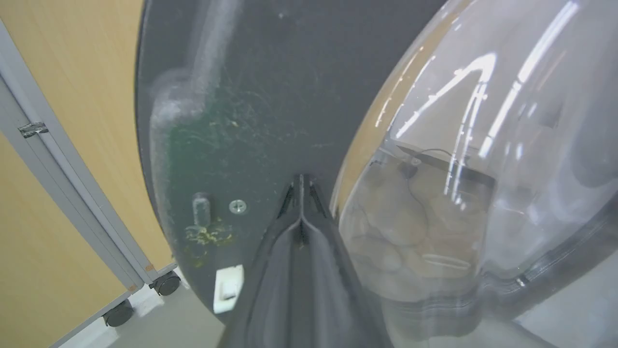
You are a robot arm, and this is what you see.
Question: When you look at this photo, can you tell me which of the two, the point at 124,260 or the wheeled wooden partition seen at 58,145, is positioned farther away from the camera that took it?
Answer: The point at 124,260.

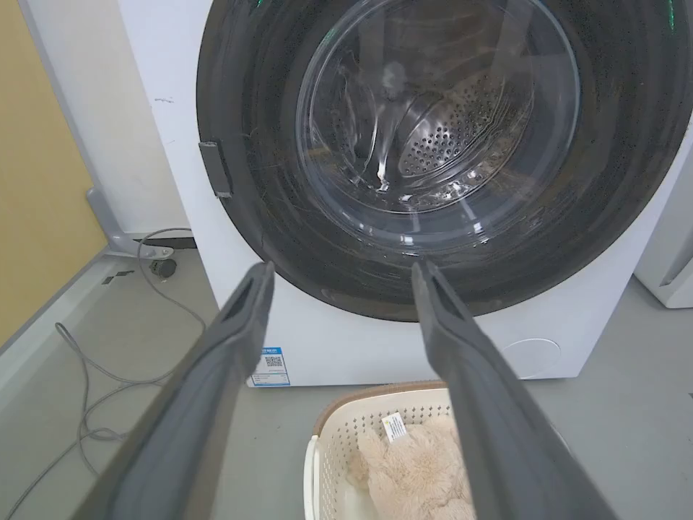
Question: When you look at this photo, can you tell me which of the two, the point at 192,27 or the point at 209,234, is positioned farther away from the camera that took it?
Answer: The point at 209,234.

